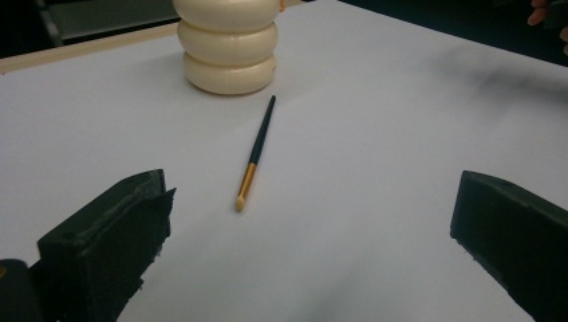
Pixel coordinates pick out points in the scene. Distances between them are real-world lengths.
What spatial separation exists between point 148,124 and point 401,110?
26.2 cm

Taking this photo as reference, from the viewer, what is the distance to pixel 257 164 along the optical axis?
0.240 meters

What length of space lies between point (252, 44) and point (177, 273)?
0.684 ft

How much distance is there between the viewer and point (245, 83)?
0.983ft

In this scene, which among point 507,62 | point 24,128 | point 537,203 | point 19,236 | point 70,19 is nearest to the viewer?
point 537,203

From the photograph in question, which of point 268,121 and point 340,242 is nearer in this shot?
point 340,242

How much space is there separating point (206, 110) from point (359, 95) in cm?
17.4

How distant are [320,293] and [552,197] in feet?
0.728

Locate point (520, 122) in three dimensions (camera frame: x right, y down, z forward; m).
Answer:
(0.269, -0.044, 0.328)

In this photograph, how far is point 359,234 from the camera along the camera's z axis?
0.200 m

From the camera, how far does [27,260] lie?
6.53 inches

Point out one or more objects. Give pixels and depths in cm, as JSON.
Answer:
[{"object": "brush", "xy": [255, 153], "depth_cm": 24.0}, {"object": "holder", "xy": [228, 46], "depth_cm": 26.9}]

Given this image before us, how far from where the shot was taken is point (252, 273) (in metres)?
0.174

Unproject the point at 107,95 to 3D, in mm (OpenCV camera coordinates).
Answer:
(-179, -66, 293)

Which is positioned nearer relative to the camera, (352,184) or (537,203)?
(537,203)

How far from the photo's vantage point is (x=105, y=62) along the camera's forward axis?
34.3 cm

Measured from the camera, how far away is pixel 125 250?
0.219 feet

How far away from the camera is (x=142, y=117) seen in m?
0.273
